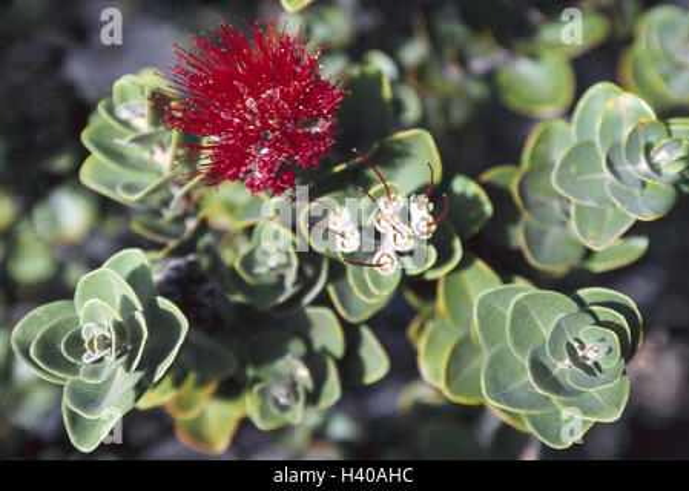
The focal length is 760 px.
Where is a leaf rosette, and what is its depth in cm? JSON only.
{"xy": [103, 344], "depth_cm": 26.0}
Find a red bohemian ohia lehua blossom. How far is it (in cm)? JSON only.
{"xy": [252, 106], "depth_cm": 27.7}
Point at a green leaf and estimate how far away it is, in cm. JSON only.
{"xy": [161, 336], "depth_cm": 27.0}
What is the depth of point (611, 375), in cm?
26.5
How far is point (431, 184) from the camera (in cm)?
28.8
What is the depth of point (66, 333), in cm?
27.0
